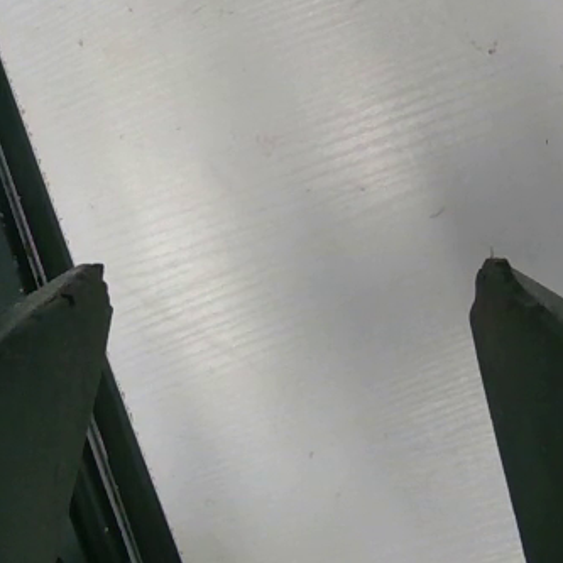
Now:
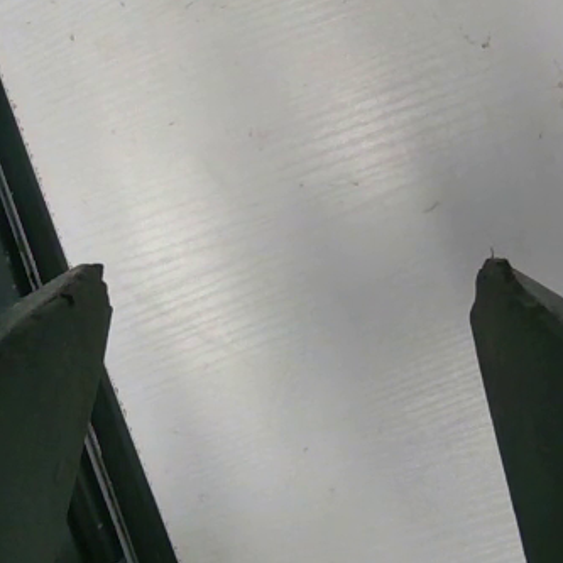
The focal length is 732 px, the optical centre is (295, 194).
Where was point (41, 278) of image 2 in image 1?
[47, 280]
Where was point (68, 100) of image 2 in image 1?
[76, 105]
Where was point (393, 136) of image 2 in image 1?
[399, 141]
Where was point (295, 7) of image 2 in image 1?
[302, 13]
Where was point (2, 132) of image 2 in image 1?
[11, 137]
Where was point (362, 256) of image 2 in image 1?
[369, 261]
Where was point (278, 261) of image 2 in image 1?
[284, 266]
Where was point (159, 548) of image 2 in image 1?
[165, 553]
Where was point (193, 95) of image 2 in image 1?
[200, 100]
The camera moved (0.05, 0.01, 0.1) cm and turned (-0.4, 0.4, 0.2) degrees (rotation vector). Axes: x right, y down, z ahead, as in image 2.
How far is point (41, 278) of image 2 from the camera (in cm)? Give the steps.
Match in image 1: (47, 280)
Lens distortion: small
Corrected for the turn = (47, 280) rotated by (0.4, -0.4, -0.2) degrees = (42, 276)
Parallax in y = 276 - 278 = -2 px, too small to triangulate
Estimated depth ≈ 35.1 cm
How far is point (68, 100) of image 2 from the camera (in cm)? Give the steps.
Match in image 1: (76, 105)
Lens distortion: small
Corrected for the turn = (76, 105) rotated by (0.4, -0.4, -0.2) degrees = (70, 100)
Parallax in x = 70 - 68 = 2 px, too small to triangulate
Estimated depth ≈ 34.5 cm
